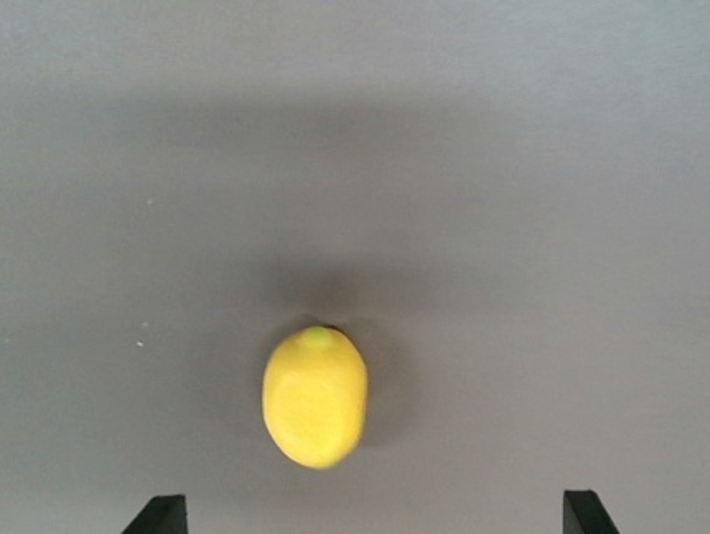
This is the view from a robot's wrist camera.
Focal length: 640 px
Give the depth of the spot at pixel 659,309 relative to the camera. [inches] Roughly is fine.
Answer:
15 in
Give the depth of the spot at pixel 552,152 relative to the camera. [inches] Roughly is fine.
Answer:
14 in
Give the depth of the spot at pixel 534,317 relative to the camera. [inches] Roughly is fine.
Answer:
15 in
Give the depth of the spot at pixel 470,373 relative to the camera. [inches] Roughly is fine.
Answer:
16 in
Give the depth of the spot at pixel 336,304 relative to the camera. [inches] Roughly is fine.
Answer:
16 in
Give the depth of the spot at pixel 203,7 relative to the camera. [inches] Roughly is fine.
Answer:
15 in
